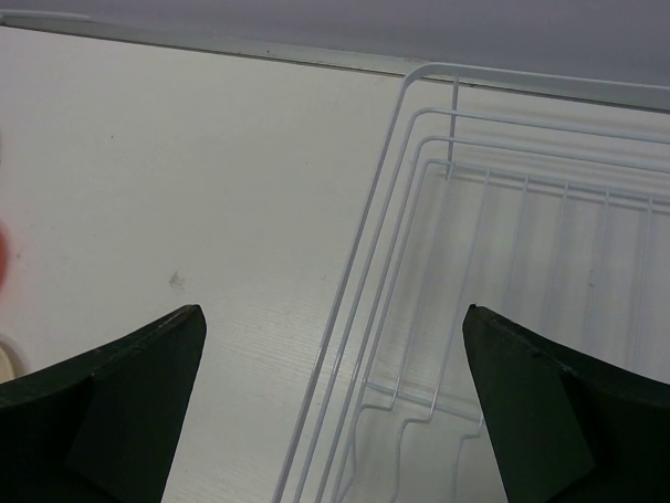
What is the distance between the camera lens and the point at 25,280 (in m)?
0.44

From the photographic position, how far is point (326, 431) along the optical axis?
33.4cm

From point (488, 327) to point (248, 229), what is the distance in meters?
0.31

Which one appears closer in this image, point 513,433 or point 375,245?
point 513,433

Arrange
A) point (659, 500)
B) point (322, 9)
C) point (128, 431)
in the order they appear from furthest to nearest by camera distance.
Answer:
point (322, 9) → point (128, 431) → point (659, 500)

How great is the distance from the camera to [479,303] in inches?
13.55

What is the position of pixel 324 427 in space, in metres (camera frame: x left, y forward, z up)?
(0.008, 0.336, -0.136)

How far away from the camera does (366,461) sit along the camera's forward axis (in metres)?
0.32

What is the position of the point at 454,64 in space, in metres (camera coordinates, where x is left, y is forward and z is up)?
(-0.118, 0.429, 0.184)

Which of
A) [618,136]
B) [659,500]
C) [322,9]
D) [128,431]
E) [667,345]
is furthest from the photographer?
[322,9]

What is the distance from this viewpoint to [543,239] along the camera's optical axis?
35.1cm

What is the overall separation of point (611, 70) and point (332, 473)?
418 mm

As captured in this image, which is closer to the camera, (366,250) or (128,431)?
(128,431)

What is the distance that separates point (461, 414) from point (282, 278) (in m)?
0.18

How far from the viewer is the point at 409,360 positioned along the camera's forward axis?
0.34 metres

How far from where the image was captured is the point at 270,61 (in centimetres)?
47.2

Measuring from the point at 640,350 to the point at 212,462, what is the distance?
33.2 cm

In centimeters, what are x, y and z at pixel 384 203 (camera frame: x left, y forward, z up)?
(-4.2, 37.3, 4.1)

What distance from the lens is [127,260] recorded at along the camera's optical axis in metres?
0.42

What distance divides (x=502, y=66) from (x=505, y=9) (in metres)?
0.06

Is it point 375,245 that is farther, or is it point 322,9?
point 322,9

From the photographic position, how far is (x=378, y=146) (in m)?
0.41

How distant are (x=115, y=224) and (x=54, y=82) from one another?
0.24m
